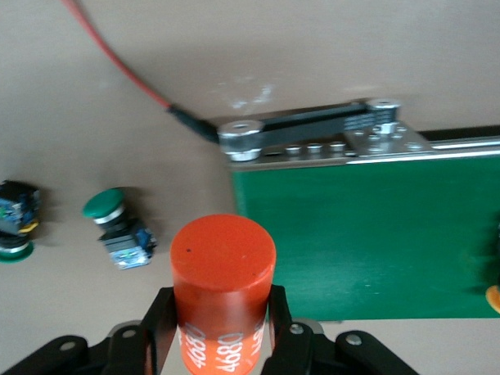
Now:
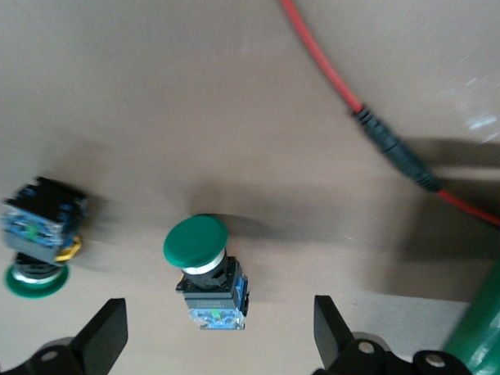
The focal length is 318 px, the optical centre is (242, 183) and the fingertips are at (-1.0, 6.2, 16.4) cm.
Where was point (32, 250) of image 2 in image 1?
[3, 226]
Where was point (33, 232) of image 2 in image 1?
[2, 212]
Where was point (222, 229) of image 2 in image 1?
[119, 194]
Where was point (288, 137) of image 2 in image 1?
[141, 130]
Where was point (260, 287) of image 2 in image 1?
[162, 238]
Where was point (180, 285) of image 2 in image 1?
[101, 237]
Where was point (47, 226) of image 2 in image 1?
[10, 205]
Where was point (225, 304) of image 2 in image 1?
[129, 244]
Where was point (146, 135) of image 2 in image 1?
[64, 142]
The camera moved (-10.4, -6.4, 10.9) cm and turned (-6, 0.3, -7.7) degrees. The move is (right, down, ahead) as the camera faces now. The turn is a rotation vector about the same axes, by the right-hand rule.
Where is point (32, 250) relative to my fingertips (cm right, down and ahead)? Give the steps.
Match in image 1: (3, 226)
Lens distortion: small
Without the rotation = (3, 226) rotated by (6, -0.3, 7.7) degrees = (0, 160)
Shift in y = 160 - 250 = -90 px
Pixels from centre = 160 - 183 = -23 px
Depth = (focal length · move down - pixels from centre · move ahead) / shift = (318 · (-6.4) - (-23) · 10.9) / (-90) = (-2035.2 - (-250.7)) / (-90) = -1784.5 / (-90) = 19.8 cm
Right of the camera ≈ -13.2 cm
Down from the camera ≈ 4.3 cm
Offset = (right, down, depth) - fingertips = (-13.2, 4.3, 19.8) - (-1.0, 6.2, 16.4) = (-12.2, -1.9, 3.4) cm
Would the fingertips close on that exact spot? no
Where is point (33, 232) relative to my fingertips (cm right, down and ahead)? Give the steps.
Match in image 1: (2, 212)
Lens distortion: small
Without the rotation = (2, 212) rotated by (6, -0.3, 7.7) degrees = (0, 146)
Shift in y = 146 - 232 = -86 px
Pixels from centre = 146 - 183 = -37 px
Depth = (focal length · move down - pixels from centre · move ahead) / shift = (318 · (-6.4) - (-37) · 10.9) / (-86) = (-2035.2 - (-403.3)) / (-86) = -1631.9 / (-86) = 19.0 cm
Right of the camera ≈ -12.6 cm
Down from the camera ≈ 2.9 cm
Offset = (right, down, depth) - fingertips = (-12.6, 2.9, 19.0) - (-1.0, 6.2, 16.4) = (-11.6, -3.3, 2.6) cm
Would the fingertips close on that exact spot? no
